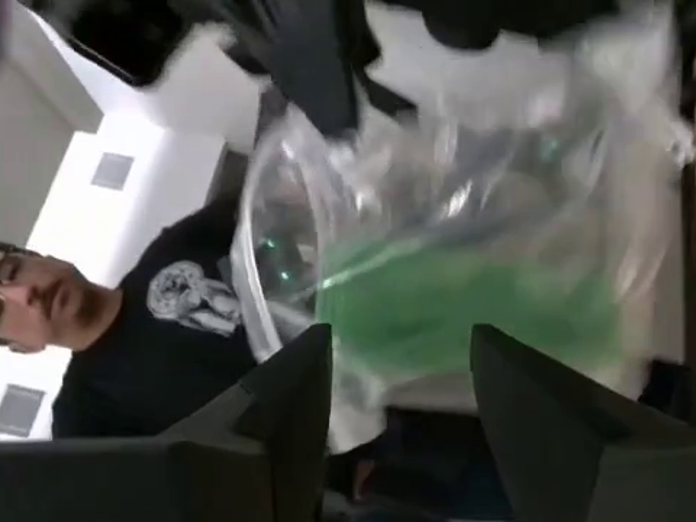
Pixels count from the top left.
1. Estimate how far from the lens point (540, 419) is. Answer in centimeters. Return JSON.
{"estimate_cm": 7.3}
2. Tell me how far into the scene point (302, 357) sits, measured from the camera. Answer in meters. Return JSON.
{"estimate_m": 0.086}
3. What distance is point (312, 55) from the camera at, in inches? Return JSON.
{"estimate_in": 6.0}
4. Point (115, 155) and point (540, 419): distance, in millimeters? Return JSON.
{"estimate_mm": 3984}
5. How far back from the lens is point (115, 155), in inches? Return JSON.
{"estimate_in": 139.7}
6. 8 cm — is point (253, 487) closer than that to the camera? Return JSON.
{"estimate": true}
